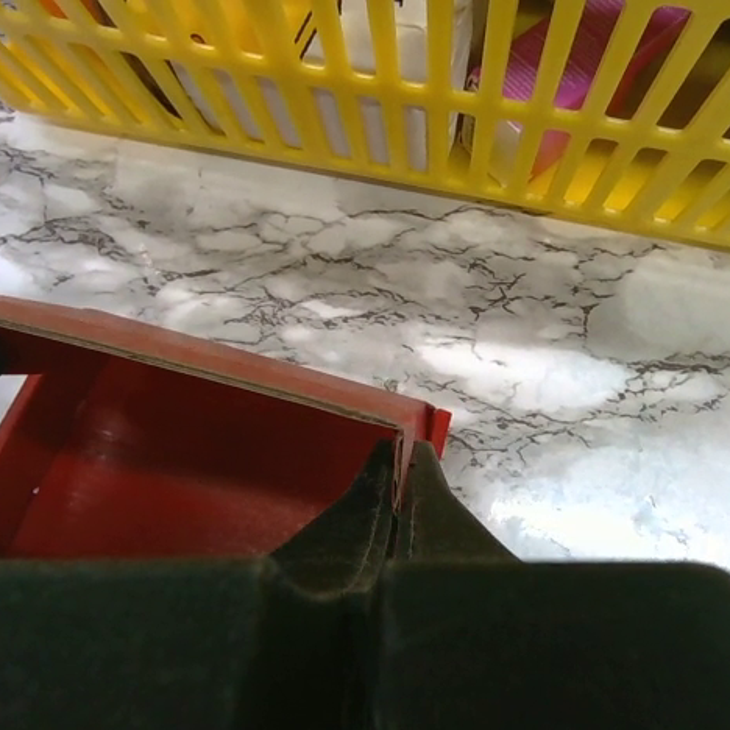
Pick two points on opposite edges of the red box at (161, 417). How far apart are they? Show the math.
Actual span ≈ 13.5 cm
Edges: (4, 421), (445, 412)
Span in pixels = sqrt((445 - 4)^2 + (421 - 412)^2) = 441 px
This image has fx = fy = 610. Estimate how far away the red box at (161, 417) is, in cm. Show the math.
Distance from the camera = focal length * actual span / span in pixels = 610 * 13.5 / 441 = 18.7 cm
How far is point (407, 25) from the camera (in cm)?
15.7
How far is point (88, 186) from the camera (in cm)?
24.2
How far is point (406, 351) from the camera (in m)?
0.224
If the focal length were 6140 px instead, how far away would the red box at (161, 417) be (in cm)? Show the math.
Distance from the camera = focal length * actual span / span in pixels = 6140 * 13.5 / 441 = 188.0 cm
